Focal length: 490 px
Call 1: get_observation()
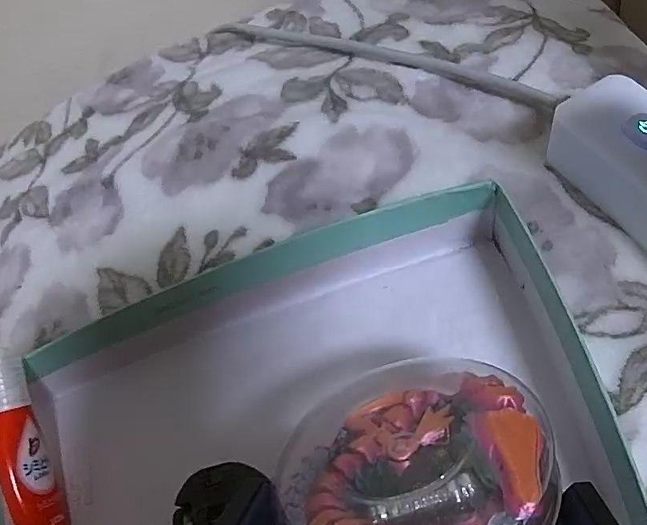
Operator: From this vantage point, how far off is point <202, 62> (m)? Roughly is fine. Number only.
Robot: 0.29
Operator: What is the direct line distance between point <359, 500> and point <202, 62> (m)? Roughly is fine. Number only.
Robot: 0.28
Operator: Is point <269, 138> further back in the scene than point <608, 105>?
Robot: Yes.
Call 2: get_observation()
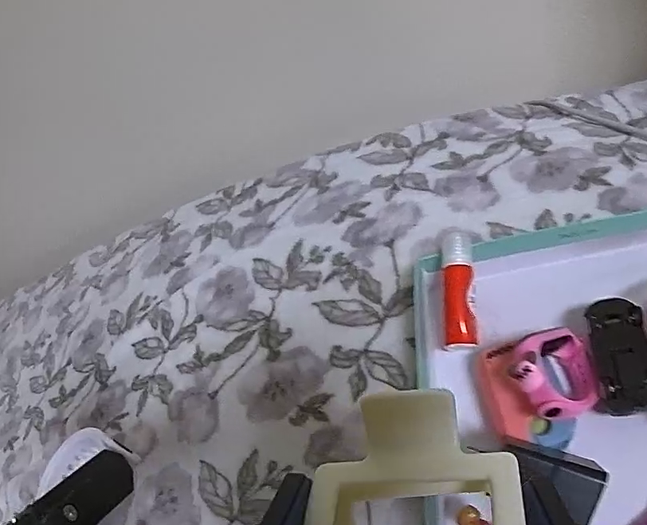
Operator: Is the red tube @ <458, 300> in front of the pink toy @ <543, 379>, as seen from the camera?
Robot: No.
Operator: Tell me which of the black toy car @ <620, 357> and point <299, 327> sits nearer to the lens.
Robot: black toy car @ <620, 357>
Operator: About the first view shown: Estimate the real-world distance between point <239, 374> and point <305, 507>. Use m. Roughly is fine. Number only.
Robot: 0.08
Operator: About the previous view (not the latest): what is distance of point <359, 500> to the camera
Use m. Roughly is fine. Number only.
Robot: 0.09
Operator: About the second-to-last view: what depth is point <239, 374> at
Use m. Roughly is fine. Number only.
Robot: 0.17
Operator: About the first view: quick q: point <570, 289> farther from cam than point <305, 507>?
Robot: Yes.
